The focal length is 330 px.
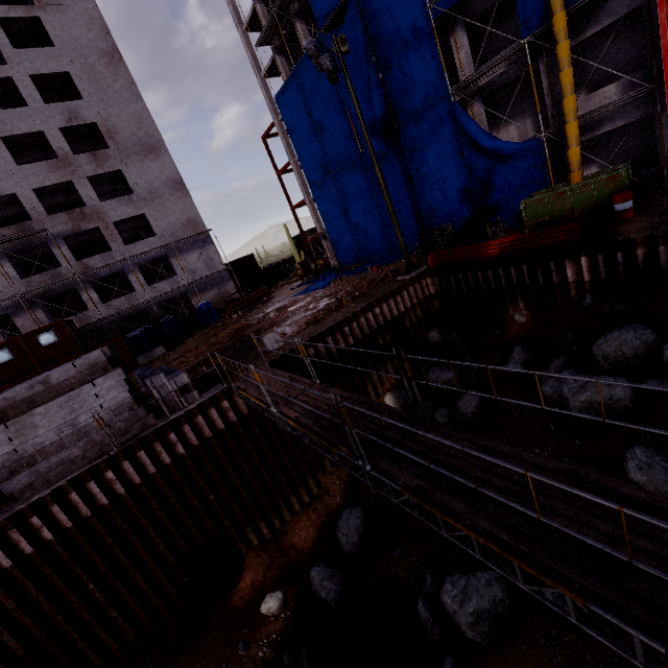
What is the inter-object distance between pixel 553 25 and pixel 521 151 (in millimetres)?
4661

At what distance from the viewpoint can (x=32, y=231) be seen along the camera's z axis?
25.8m

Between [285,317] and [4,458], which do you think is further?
[285,317]

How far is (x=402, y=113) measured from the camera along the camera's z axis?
68.4 ft

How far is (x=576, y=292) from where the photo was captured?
40.4 feet

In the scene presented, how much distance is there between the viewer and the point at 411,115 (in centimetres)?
2044

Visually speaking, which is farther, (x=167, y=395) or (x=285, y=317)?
(x=285, y=317)

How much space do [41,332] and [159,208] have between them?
52.2 feet

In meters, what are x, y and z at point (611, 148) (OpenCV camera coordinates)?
(15.48, -10.35, 18.66)

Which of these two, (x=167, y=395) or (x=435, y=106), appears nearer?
(x=167, y=395)

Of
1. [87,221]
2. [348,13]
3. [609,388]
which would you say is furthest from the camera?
[87,221]

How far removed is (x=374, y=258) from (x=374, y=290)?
1210 centimetres

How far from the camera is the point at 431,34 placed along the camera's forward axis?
17516mm

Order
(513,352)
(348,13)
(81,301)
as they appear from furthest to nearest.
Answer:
(81,301) → (348,13) → (513,352)

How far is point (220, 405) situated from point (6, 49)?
3529 centimetres

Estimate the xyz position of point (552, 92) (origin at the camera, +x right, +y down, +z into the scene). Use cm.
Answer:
(1063, -1174, 1623)

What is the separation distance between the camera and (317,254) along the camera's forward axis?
49.5 m

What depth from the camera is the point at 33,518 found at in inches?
375

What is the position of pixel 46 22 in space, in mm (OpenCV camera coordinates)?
(-23313, -25259, 27078)

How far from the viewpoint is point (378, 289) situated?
703 inches

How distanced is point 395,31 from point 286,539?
26374 millimetres

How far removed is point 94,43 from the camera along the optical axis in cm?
2878

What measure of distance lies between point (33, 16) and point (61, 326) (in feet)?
85.2
